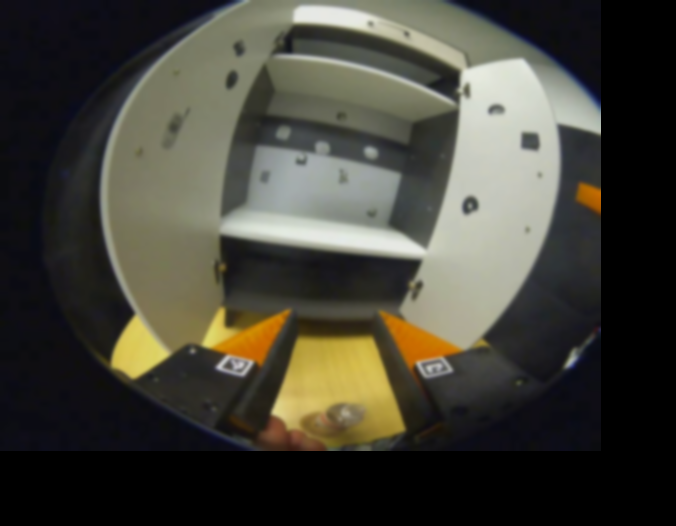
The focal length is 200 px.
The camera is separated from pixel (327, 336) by 45.1 cm.
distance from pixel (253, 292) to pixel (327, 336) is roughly 23.1 cm
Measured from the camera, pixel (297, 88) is 48.0 cm away.
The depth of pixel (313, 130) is 55.9 cm.
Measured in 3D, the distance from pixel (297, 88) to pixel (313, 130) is 17.2 cm.
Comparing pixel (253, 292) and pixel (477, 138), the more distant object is pixel (253, 292).
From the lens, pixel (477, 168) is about 25.4 cm away.
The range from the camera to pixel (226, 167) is 35.7 cm.
